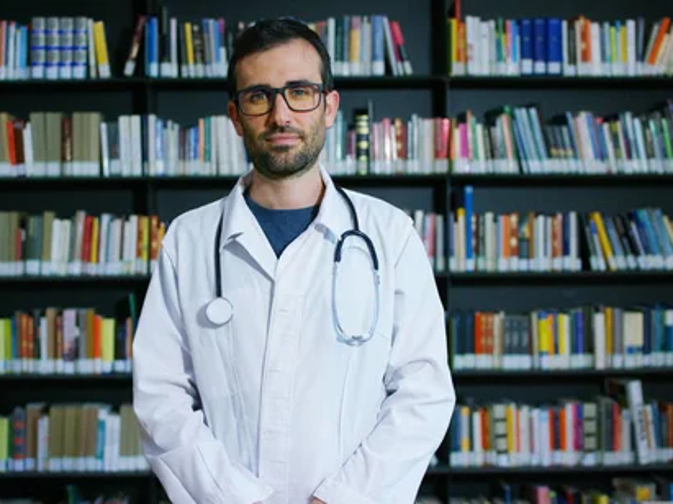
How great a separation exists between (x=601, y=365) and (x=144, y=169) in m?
2.06

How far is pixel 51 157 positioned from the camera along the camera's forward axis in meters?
3.73

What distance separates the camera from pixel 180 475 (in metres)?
1.51

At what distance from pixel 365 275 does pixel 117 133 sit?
2.38 m

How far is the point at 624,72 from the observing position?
12.7 ft

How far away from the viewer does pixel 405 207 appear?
408cm

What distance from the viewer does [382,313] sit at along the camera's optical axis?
1603 millimetres

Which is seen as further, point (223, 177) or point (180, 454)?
point (223, 177)

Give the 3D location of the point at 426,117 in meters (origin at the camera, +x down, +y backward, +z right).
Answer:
(-0.60, -4.09, 0.40)

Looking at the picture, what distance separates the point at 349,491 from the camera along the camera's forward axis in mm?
1503

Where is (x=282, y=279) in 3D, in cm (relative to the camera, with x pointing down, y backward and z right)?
(5, -159, -9)

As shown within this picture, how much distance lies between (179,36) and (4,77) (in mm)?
751

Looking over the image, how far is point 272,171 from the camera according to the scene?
155 cm

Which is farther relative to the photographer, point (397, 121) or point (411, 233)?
point (397, 121)

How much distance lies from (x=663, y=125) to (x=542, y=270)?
31.5 inches

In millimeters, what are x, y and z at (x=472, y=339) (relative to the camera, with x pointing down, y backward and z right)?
(362, -3794, 561)

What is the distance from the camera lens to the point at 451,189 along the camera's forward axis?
394 cm

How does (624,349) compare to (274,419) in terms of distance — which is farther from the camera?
(624,349)

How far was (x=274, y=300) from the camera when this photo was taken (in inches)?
62.1

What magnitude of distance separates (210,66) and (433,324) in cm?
242

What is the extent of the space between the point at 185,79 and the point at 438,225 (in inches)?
47.5
